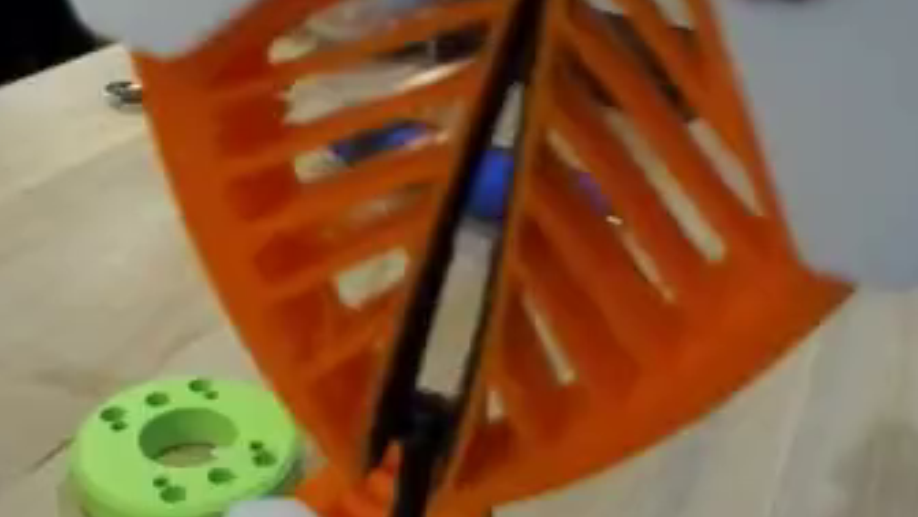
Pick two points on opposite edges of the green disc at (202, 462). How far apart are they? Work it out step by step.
True size ≈ 8.5 cm
Endpoints: (72, 462), (296, 462)
Size in pixels = 296 − 72 = 224 px
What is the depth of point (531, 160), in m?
0.122
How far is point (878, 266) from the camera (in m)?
0.113
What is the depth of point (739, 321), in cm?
12.3
